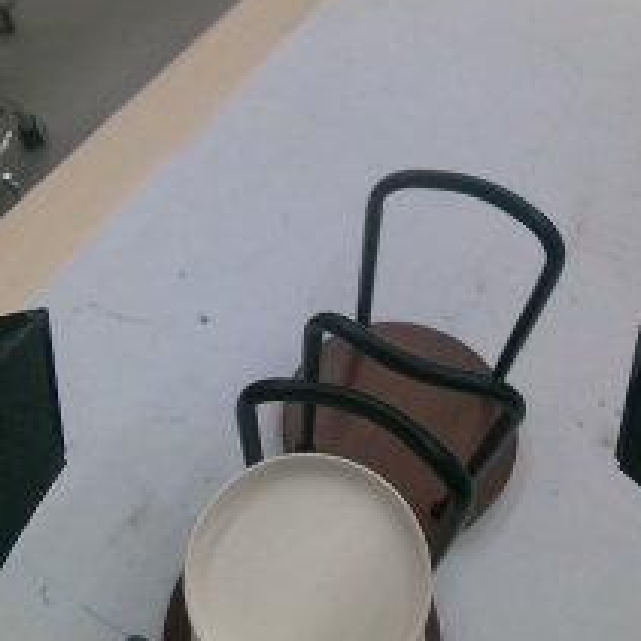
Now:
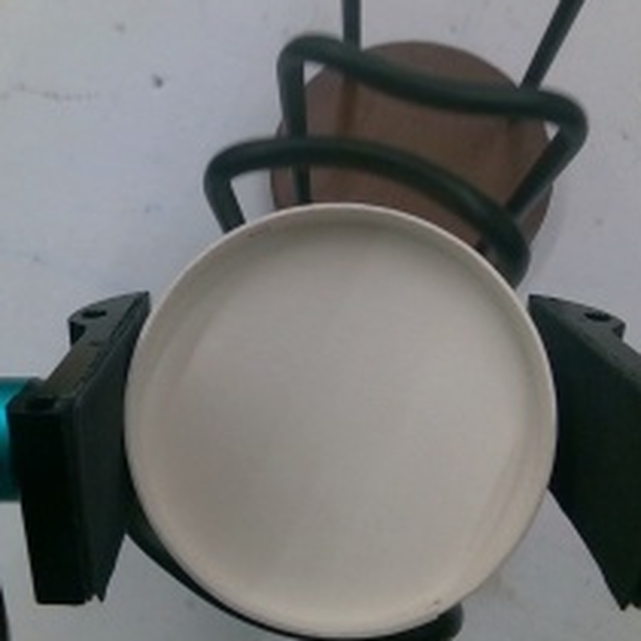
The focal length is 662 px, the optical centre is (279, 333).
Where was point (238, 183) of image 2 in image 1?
[261, 409]
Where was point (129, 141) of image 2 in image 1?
[170, 362]
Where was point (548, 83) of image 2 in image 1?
[511, 376]
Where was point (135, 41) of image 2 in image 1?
[191, 287]
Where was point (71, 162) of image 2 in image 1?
[119, 371]
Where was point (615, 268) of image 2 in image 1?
[569, 536]
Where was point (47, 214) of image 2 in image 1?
[88, 409]
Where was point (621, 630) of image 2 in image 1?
out of view
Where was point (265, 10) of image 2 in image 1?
[299, 281]
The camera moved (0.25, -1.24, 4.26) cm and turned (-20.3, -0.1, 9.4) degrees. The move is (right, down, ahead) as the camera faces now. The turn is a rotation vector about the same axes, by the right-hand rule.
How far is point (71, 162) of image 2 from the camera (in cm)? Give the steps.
Same point in image 1: (119, 371)
Lens distortion: small
Without the rotation = (119, 371) rotated by (20.3, 0.1, -9.4) degrees = (103, 159)
Shift in x = 103 - 71 = 32 px
Pixels from centre = 103 - 279 = -176 px
Depth = (focal length * move right - pixels from centre * move ahead) / shift = (662 * 0.25 - (-176) * 4.26) / 32 = (165.5 - (-749.76)) / 32 = 915.26 / 32 = 28.6 cm
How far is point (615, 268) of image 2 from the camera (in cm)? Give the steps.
Same point in image 1: (569, 536)
Lens distortion: small
Without the rotation = (569, 536) rotated by (20.3, 0.1, -9.4) degrees = (571, 248)
Shift in x = 571 - 615 = -44 px
Pixels from centre = 571 - 279 = 292 px
Depth = (focal length * move right - pixels from centre * move ahead) / shift = (662 * 0.25 - 292 * 4.26) / (-44) = (165.5 - 1243.92) / (-44) = -1078.42 / (-44) = 24.5 cm
